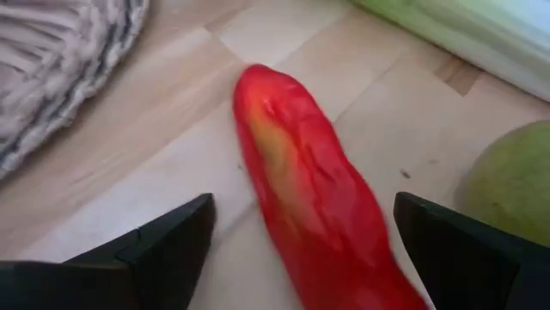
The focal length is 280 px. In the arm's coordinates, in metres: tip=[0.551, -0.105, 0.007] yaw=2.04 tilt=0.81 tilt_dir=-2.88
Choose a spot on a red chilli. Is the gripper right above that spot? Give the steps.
Red chilli: at (300, 198)
Where the gripper would land: (303, 206)
Error right in the image ≈ -0.007 m
Error up in the image ≈ -0.003 m
Image right, in the arm's axes = (cos(yaw), sin(yaw)) = (cos(2.04), sin(2.04)) = (-0.452, 0.892)
Image up, in the arm's axes = (-sin(yaw), cos(yaw)) = (-0.892, -0.452)
Move = error right × image right + error up × image up = -0.007 × (-0.452, 0.892) + (-0.003) × (-0.892, -0.452) = (0.006, -0.005) m
Goal = tip + move = (0.551, -0.105) + (0.006, -0.005) = (0.557, -0.110) m
Length of the move = √(0.006² + (-0.005)²) = 0.008 m
Lined up (within 0.02 m)? 0.008 < 0.02, so yes
